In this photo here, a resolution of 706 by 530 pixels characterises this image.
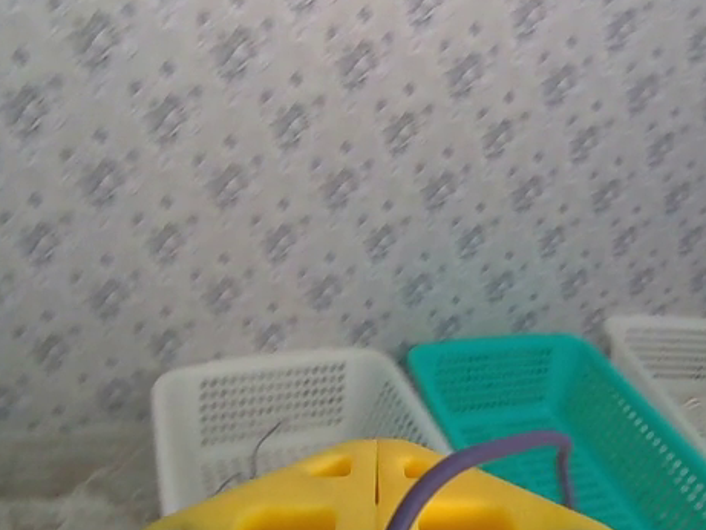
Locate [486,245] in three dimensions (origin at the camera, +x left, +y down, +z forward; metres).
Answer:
(-0.163, -0.024, 0.730)

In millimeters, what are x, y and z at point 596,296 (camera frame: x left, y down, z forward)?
(-339, 43, 829)

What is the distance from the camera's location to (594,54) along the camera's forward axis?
0.64 m

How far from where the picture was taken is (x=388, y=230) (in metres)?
0.68

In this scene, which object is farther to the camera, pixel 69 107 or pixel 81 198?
pixel 81 198

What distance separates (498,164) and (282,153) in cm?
24.6

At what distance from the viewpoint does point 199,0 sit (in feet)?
1.66

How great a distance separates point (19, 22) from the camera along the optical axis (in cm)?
48.0

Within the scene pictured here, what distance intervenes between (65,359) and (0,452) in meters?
0.12

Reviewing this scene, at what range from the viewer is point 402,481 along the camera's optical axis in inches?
3.08

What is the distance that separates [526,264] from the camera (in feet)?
2.50

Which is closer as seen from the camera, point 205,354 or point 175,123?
point 175,123

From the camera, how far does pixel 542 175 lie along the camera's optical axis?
69.8 cm

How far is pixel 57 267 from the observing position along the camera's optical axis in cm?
59.5

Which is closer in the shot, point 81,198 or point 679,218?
point 81,198

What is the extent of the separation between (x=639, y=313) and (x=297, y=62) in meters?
0.63

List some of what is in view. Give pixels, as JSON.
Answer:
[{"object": "dark purple cable", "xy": [483, 458]}]

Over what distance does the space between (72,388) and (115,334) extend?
3.31 inches
